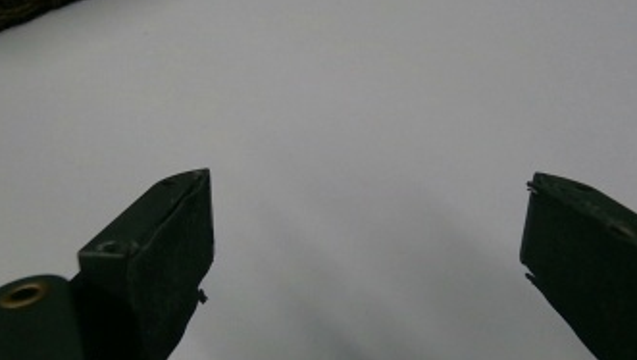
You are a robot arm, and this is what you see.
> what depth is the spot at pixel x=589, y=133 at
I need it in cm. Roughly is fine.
22
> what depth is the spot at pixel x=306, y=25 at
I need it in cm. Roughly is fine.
30
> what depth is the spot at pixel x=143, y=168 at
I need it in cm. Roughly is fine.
22
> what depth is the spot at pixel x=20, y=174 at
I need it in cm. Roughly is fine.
22
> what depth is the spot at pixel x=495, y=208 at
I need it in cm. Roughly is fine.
19
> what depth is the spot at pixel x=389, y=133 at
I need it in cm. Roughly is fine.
22
